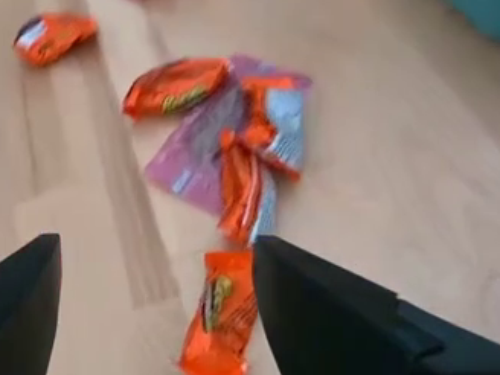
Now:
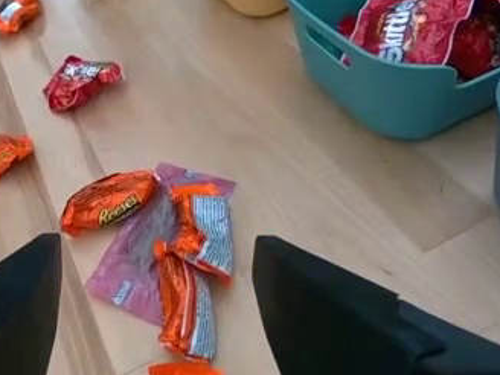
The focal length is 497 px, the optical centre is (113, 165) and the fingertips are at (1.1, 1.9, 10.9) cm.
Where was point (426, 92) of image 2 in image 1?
out of view
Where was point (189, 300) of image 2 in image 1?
[255, 190]
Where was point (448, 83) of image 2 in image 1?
out of view
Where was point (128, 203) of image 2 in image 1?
[195, 92]
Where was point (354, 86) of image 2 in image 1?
out of view
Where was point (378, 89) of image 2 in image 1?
out of view
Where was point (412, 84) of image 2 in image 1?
out of view
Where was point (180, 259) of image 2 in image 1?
[248, 150]
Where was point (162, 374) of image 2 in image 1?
[217, 261]
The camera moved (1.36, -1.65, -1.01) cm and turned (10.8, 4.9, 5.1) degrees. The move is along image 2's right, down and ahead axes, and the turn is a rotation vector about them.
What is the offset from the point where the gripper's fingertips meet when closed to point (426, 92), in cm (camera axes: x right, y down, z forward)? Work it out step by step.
In image 1: out of view, so can't triangulate
Estimated depth ≈ 27.4 cm
Right of the camera ≈ 17.4 cm
Down from the camera ≈ -4.1 cm
Offset = (right, down, depth) - fingertips = (17.4, -4.1, 27.4) - (1.1, 1.9, 10.9) = (16.3, -6.0, 16.5) cm
If I closed now, would that point be between the fingertips? no
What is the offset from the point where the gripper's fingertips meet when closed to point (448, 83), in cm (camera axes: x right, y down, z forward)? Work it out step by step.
In image 1: out of view, so can't triangulate
Estimated depth ≈ 26.4 cm
Right of the camera ≈ 18.0 cm
Down from the camera ≈ -4.4 cm
Offset = (right, down, depth) - fingertips = (18.0, -4.4, 26.4) - (1.1, 1.9, 10.9) = (16.9, -6.3, 15.5) cm
If I closed now, would that point be between the fingertips? no
